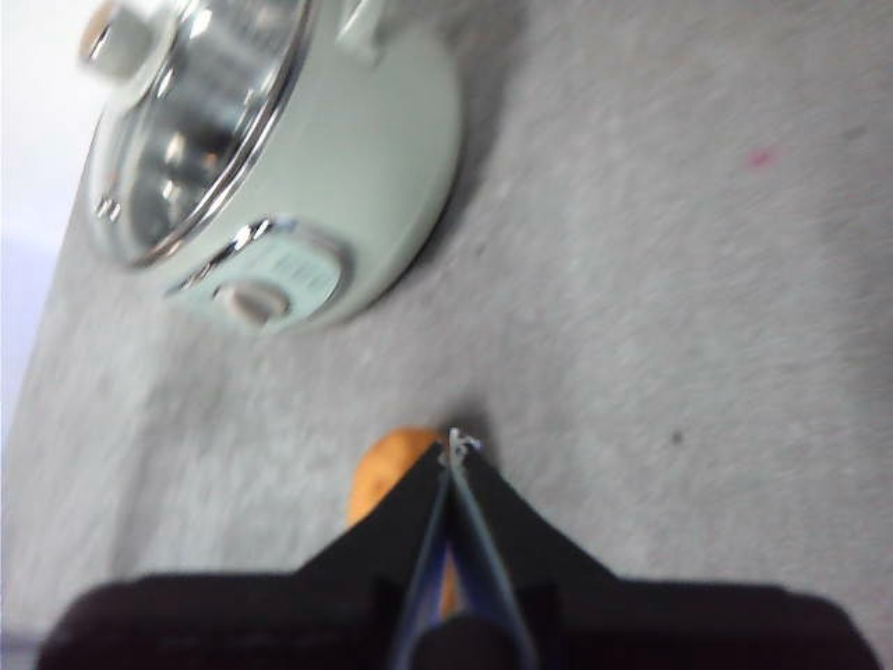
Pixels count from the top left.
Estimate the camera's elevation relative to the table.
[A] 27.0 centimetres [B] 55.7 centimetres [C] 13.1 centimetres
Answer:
[A]
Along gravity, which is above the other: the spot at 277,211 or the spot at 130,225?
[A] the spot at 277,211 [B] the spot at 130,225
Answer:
[B]
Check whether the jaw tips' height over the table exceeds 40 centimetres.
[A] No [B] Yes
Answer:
[A]
